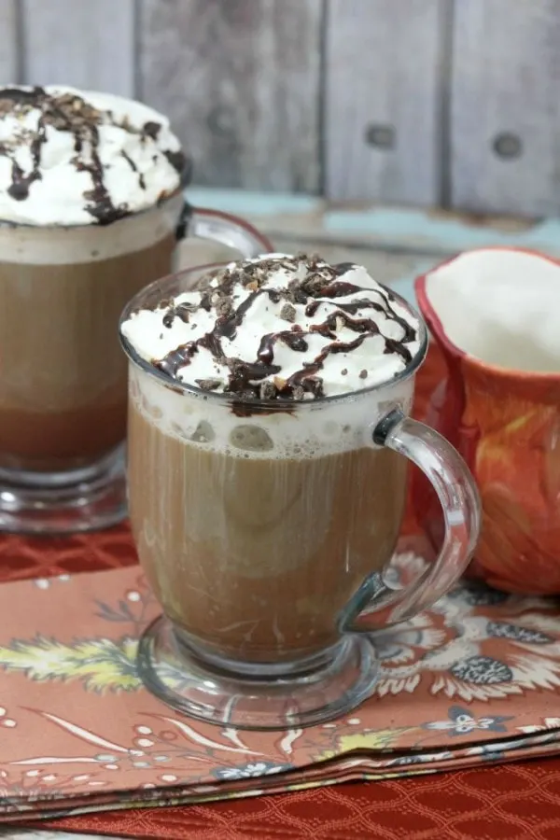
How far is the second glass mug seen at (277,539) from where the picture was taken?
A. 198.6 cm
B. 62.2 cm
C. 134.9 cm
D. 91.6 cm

B.

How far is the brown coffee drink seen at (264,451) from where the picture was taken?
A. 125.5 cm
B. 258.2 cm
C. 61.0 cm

C.

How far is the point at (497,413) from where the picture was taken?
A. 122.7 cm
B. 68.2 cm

B.

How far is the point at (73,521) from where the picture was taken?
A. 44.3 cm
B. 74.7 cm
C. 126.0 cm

B.

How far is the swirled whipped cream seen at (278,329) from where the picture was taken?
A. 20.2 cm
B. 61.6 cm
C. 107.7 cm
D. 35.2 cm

B.

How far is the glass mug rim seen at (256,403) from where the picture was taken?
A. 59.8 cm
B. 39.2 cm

A.

